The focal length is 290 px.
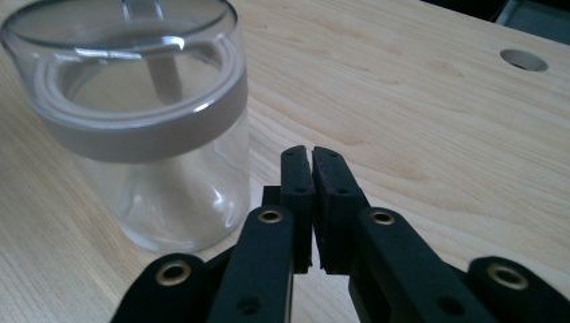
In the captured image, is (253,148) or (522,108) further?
(522,108)

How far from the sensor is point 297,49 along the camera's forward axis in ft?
1.028

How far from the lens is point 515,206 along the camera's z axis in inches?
7.56

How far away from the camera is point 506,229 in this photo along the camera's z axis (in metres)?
0.180

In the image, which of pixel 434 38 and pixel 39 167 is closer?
pixel 39 167

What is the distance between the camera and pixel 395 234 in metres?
0.062

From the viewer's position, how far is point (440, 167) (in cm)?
21.1

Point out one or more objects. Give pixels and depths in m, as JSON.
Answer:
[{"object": "jar", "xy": [151, 127], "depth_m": 0.091}]

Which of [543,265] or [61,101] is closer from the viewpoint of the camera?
[61,101]

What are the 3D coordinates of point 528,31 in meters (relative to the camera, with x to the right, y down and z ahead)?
(1.042, -0.552, 1.238)

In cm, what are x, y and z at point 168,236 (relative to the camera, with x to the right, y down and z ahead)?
(-6.3, 4.0, 15.8)

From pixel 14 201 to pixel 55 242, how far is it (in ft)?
0.146

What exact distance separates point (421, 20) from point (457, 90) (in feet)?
0.523

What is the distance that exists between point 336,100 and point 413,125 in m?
0.067

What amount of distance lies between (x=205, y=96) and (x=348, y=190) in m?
0.059

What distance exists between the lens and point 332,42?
0.329 meters

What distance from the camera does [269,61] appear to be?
293 mm

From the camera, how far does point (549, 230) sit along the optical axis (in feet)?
0.594
